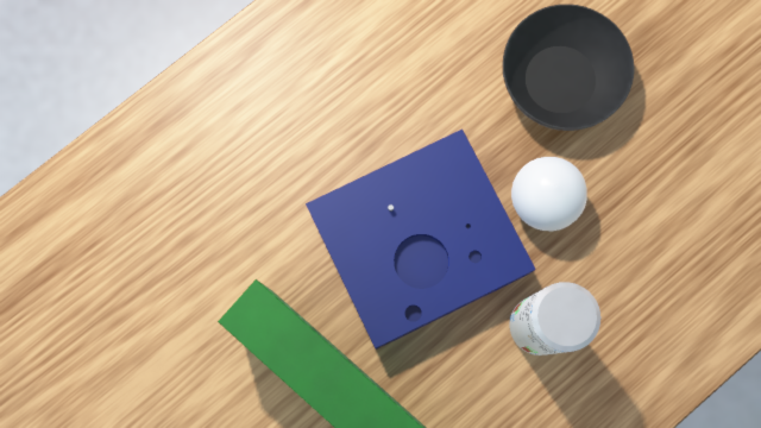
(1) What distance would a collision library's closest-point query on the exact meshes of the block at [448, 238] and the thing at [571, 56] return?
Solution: approximately 5.4 centimetres
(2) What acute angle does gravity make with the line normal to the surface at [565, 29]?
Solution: approximately 46°
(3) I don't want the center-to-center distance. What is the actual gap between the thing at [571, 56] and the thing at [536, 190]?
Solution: approximately 2.7 centimetres
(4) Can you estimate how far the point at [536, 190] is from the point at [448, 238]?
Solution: approximately 8.7 centimetres
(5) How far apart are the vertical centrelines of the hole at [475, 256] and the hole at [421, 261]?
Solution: approximately 4.7 centimetres
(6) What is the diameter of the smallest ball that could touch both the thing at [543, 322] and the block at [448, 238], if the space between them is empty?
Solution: approximately 1.9 centimetres
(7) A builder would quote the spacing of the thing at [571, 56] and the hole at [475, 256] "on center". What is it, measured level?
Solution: approximately 19.7 centimetres
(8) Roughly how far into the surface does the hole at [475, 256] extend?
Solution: approximately 0.5 centimetres
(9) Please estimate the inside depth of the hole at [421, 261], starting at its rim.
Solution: approximately 0.9 centimetres
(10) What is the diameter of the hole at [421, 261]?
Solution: approximately 4.9 centimetres
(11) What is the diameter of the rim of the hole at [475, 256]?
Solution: approximately 1.1 centimetres
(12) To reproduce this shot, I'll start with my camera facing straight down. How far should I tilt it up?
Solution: approximately 10°
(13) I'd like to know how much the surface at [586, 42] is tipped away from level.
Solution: approximately 41°
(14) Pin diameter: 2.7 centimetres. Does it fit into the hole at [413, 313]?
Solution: no
